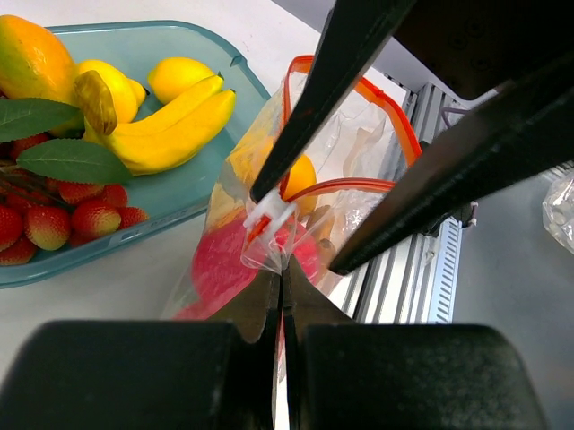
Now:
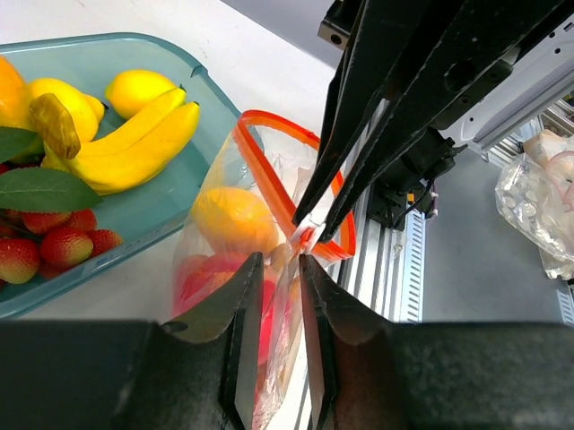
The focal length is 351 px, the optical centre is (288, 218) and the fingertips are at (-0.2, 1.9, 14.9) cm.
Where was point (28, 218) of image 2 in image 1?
[63, 187]
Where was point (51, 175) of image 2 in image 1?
[87, 147]
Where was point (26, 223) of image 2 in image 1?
[61, 193]
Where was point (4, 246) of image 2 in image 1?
[39, 213]
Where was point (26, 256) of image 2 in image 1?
[58, 224]
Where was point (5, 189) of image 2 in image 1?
[44, 157]
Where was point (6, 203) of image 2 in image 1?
[43, 170]
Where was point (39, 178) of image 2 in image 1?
[75, 150]
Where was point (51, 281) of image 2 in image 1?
[78, 248]
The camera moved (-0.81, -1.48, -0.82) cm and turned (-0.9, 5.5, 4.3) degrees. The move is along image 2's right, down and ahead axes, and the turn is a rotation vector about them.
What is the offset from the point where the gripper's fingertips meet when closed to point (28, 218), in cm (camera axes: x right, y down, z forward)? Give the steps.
Same point in image 1: (63, 187)
Lens distortion: small
Without the rotation = (63, 187) rotated by (0.9, -5.5, -4.3) degrees = (10, 199)
Shift in y = 199 − 218 = -19 px
Pixels from centre = 199 − 218 = -19 px
Depth = (focal length × move down − pixels from centre × move ahead) / shift = (351 × (-1.48) − (-19) × (-0.82)) / (-19) = (-519.48 − 15.58) / (-19) = -535.06 / (-19) = 28.2 cm
Right of the camera ≈ -21.2 cm
Down from the camera ≈ 0.0 cm
From the fingertips = (right, down, depth) − fingertips = (-21.2, 0.0, 28.2) − (-0.2, 1.9, 14.9) = (-21.0, -1.9, 13.3) cm
Would closing now pinch that exact spot? no
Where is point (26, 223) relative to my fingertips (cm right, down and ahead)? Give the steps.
Same point in image 1: (61, 193)
Lens distortion: small
Without the rotation = (61, 193) rotated by (0.9, -5.5, -4.3) degrees = (8, 205)
Shift in x = 8 − 26 = -18 px
Pixels from centre = 8 − 288 = -280 px
Depth = (focal length × move right − pixels from centre × move ahead) / shift = (351 × (-0.81) − (-280) × (-0.82)) / (-18) = (-284.31 − 229.6) / (-18) = -513.91 / (-18) = 28.6 cm
Right of the camera ≈ -21.7 cm
Down from the camera ≈ 0.4 cm
From the fingertips = (right, down, depth) − fingertips = (-21.7, 0.4, 28.6) − (-0.2, 1.9, 14.9) = (-21.5, -1.5, 13.7) cm
Would closing now pinch that exact spot? no
